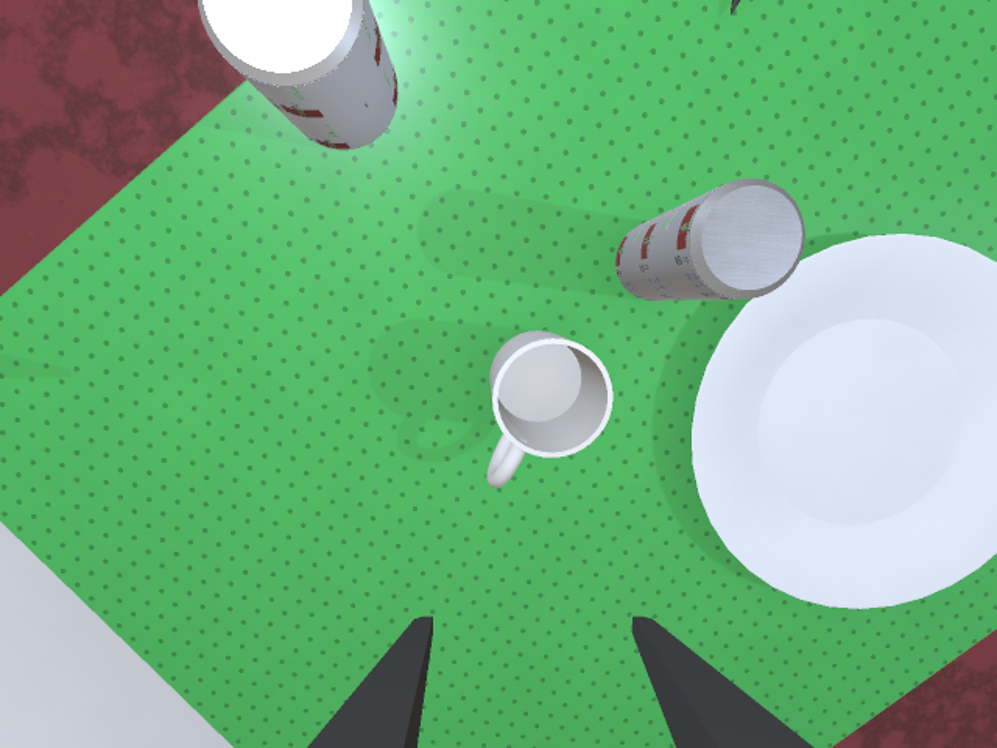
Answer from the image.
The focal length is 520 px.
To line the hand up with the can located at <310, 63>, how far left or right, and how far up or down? Move the gripper 8.9 centimetres left and 18.1 centimetres up.
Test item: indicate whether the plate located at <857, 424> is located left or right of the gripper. Right.
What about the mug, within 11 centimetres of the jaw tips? no
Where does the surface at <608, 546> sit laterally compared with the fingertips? Best guess: 8.2 centimetres right.
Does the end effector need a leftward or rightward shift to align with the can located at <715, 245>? Looks like right.
